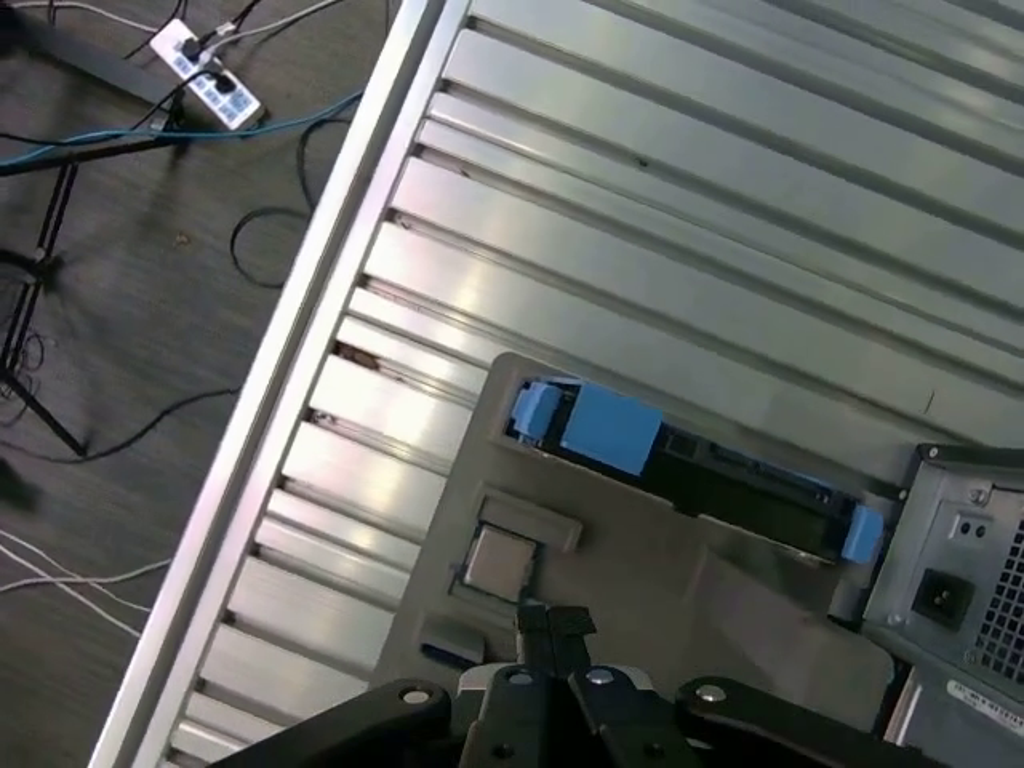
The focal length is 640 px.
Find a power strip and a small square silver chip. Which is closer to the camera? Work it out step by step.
Power strip: at (210, 88), depth ~ 118.3 cm
Small square silver chip: at (500, 560), depth ~ 33.1 cm
Compare the depths: 33.1 < 118.3
Closer: small square silver chip
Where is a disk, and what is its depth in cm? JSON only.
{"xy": [752, 482], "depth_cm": 19.6}
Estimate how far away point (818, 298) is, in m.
0.35
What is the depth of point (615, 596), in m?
0.34
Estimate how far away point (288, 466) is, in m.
0.35
